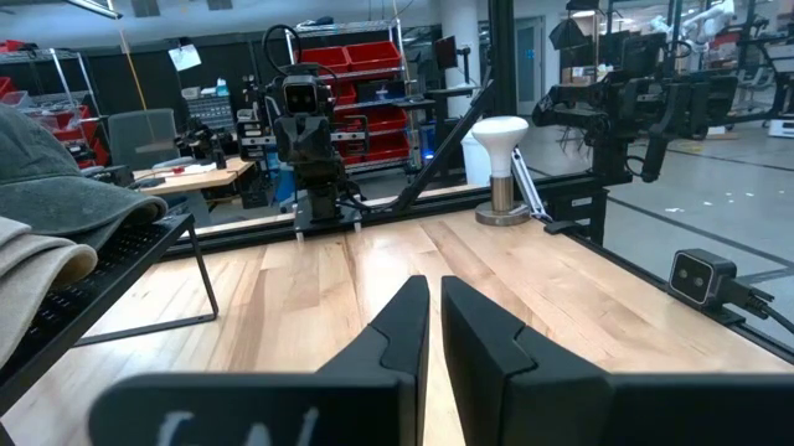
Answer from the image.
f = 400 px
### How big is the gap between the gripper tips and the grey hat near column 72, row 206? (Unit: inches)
Roughly 14.8 in.

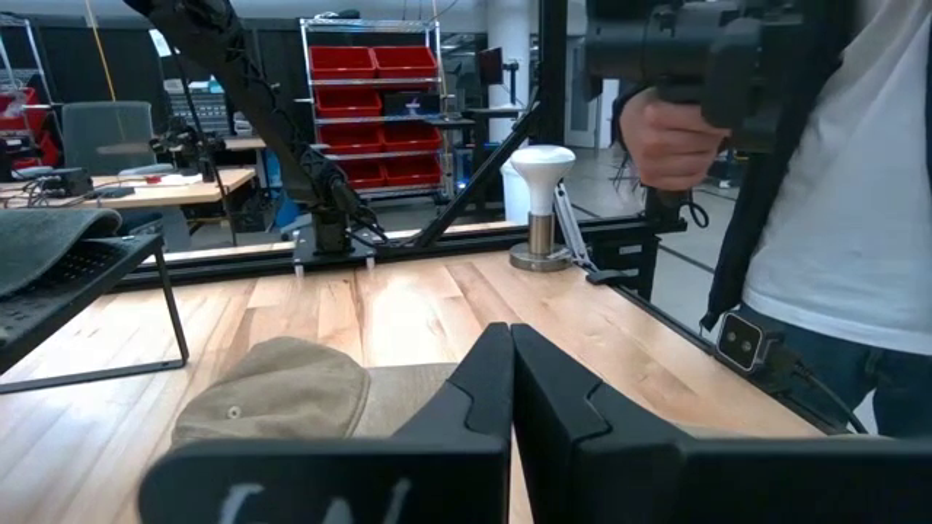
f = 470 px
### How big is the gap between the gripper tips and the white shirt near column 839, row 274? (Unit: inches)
Roughly 16.3 in.

